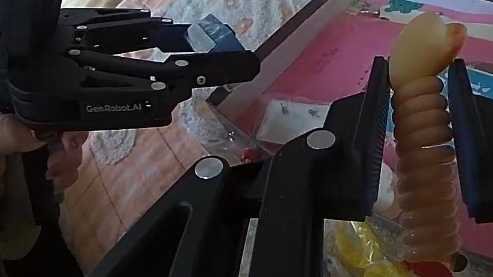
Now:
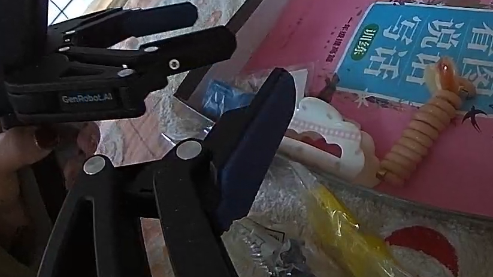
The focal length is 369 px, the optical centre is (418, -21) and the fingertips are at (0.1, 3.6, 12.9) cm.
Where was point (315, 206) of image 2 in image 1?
[347, 231]
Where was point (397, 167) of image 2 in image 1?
[417, 207]
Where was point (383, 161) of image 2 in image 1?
[404, 199]
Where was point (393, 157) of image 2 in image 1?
[414, 197]
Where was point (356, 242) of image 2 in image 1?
[384, 265]
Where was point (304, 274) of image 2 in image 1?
out of view
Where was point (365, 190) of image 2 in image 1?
[388, 222]
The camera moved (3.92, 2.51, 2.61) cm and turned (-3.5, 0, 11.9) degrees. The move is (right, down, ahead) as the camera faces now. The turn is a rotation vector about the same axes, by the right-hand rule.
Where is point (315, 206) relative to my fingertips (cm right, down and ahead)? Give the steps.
In image 1: (347, 231)
Lens distortion: too large to triangulate
Estimated depth ≈ 15.1 cm
Right of the camera ≈ -5.1 cm
Down from the camera ≈ 11.2 cm
From the fingertips = (right, down, depth) - fingertips = (-5.1, 11.2, 15.1) - (0.1, 3.6, 12.9) = (-5.2, 7.6, 2.2) cm
Between the fingers? no
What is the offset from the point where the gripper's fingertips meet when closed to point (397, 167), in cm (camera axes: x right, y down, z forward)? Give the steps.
In image 1: (417, 207)
Lens distortion: too large to triangulate
Estimated depth ≈ 17.5 cm
Right of the camera ≈ -1.1 cm
Down from the camera ≈ 9.9 cm
From the fingertips = (right, down, depth) - fingertips = (-1.1, 9.9, 17.5) - (0.1, 3.6, 12.9) = (-1.2, 6.3, 4.6) cm
Between the fingers? no
